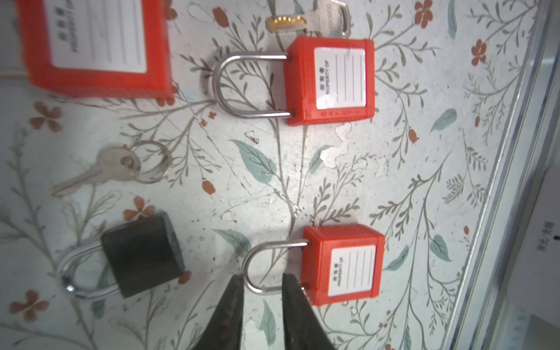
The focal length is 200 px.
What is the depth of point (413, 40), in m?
0.135
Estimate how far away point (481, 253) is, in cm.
18.2
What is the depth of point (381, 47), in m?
0.129
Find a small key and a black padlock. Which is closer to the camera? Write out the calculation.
Small key: pixel (325, 22), depth ≈ 11.6 cm
Black padlock: pixel (141, 248), depth ≈ 9.1 cm
Depths: 9.1 < 11.6
Closer: black padlock
